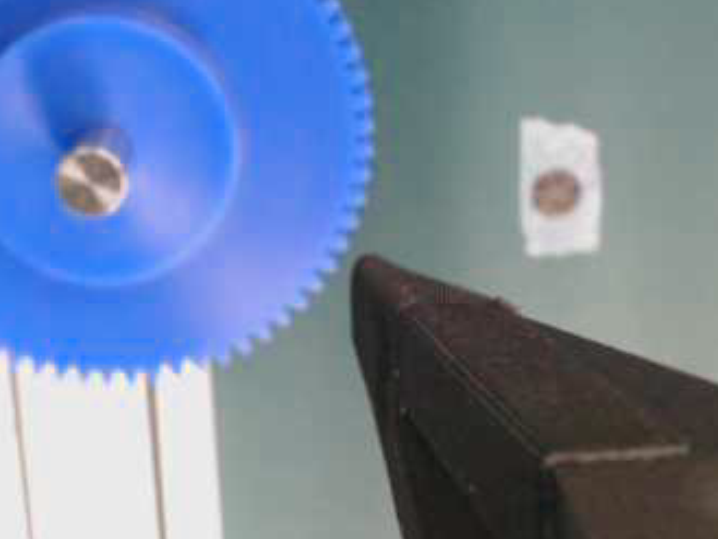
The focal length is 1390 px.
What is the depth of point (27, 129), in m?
0.26
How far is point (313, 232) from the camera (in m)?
0.27
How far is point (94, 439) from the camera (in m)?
0.32
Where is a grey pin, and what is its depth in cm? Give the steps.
Location: (92, 177)
Edge pixels: (91, 145), (91, 214)
Apparent span = 214 − 145 = 69 px
Actual span ≈ 1.2 cm
Distance from the camera = focal length × actual span / apparent span = 1390 × 1.2 / 69 = 24.2 cm
